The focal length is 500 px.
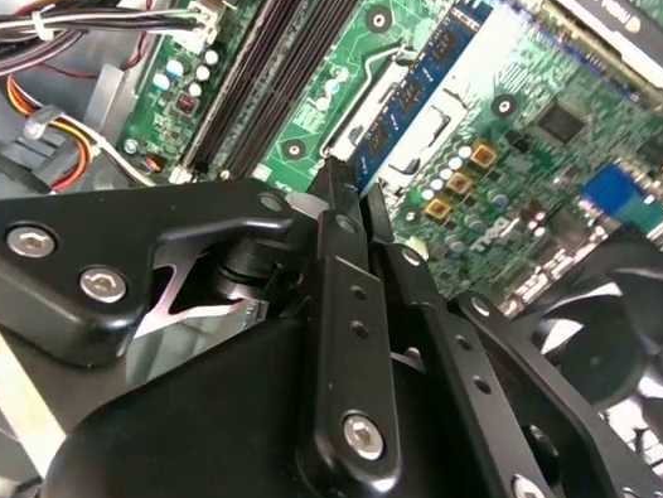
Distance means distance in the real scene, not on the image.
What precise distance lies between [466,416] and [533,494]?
0.01 metres

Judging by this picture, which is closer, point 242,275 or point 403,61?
point 242,275

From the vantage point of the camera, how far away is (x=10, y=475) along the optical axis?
8.23 inches

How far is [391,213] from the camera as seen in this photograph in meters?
0.28

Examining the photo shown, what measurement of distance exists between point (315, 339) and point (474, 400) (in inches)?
1.09

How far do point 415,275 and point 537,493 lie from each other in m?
0.06

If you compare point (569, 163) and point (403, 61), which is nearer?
point (403, 61)

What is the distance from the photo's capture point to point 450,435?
0.08 m

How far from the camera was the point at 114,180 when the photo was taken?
0.916 ft

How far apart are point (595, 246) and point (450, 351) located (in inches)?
7.41

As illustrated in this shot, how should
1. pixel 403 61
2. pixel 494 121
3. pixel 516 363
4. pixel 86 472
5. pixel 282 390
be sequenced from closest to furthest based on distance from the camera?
1. pixel 86 472
2. pixel 282 390
3. pixel 516 363
4. pixel 403 61
5. pixel 494 121

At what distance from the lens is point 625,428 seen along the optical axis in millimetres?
197

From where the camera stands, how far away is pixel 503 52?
9.06 inches

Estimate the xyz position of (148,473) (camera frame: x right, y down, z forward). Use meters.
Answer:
(-0.021, 0.025, 0.056)

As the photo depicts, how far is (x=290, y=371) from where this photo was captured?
8.1cm

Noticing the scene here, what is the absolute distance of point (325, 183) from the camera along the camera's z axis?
0.15 meters

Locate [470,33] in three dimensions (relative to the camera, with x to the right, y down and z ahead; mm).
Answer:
(38, -59, 137)

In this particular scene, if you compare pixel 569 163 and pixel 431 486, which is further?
pixel 569 163

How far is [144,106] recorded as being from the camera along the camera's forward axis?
0.24 m

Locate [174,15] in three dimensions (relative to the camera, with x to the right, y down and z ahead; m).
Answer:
(-0.061, -0.091, 0.187)

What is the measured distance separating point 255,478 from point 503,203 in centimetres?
24.3

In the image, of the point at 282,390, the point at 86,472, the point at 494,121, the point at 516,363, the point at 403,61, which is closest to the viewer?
the point at 86,472

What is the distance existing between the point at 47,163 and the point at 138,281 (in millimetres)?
176
